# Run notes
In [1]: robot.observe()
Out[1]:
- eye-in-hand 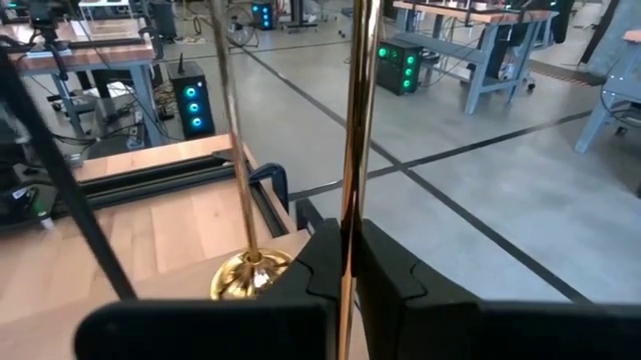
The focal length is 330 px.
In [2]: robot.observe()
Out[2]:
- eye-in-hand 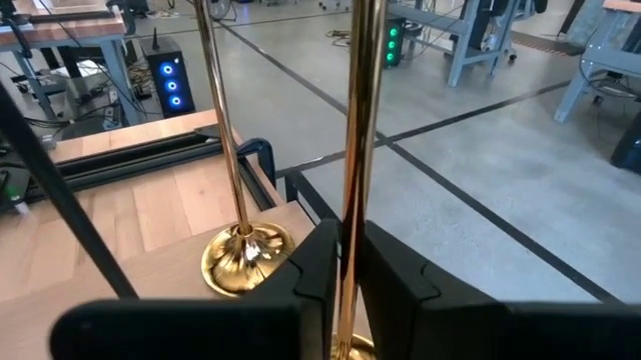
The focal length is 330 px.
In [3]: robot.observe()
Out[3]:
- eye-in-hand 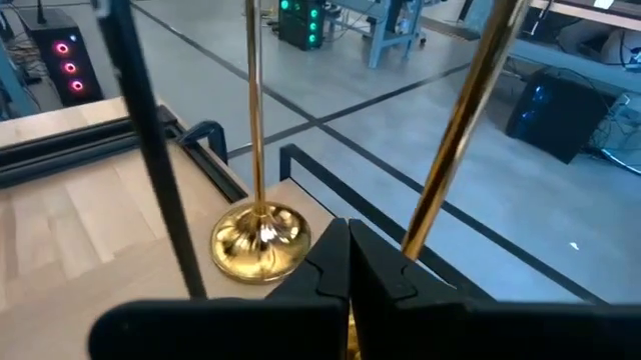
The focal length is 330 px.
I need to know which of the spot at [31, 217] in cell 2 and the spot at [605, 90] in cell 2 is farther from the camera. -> The spot at [605, 90] in cell 2
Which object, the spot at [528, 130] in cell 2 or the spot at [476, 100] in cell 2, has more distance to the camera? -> The spot at [476, 100] in cell 2
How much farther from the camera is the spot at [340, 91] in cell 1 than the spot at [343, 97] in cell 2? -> 2.3ft
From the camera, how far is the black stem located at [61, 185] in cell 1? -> 0.3ft
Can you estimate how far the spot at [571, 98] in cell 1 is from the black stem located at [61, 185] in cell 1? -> 14.1ft
